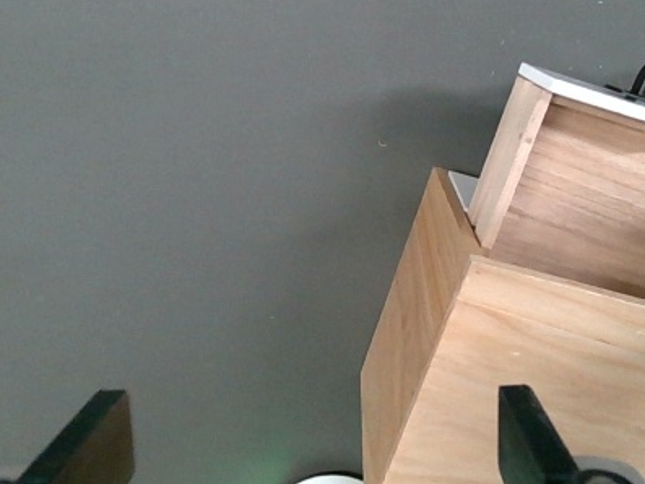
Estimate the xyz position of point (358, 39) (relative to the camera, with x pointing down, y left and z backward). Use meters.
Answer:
(-0.186, -0.033, -0.567)

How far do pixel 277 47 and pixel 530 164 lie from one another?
25.4 cm

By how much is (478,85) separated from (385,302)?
0.25m

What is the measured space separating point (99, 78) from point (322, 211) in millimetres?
247

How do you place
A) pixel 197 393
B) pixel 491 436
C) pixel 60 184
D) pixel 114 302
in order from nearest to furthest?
pixel 491 436 → pixel 60 184 → pixel 114 302 → pixel 197 393

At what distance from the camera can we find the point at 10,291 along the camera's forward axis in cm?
69.3

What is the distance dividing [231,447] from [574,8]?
607 mm

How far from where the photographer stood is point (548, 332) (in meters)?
0.44

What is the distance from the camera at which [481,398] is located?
462 millimetres

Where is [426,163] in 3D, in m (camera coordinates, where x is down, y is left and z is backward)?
(-0.078, -0.103, -0.613)

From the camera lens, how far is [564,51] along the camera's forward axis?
0.56 m

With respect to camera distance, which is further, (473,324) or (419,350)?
(419,350)

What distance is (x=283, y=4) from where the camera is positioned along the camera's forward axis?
1.825 ft

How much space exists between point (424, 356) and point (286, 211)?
23.3cm

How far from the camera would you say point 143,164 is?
0.63 metres

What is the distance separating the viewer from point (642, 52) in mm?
559

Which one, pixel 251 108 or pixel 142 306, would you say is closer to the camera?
pixel 251 108

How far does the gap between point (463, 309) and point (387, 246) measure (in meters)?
0.23

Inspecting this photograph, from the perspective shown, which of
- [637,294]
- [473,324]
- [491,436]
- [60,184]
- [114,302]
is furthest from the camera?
[114,302]

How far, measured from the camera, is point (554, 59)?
56.6 cm

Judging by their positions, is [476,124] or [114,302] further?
[114,302]

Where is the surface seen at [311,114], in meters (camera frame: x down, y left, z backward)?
(-0.122, 0.011, -0.597)

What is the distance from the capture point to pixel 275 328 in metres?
0.70
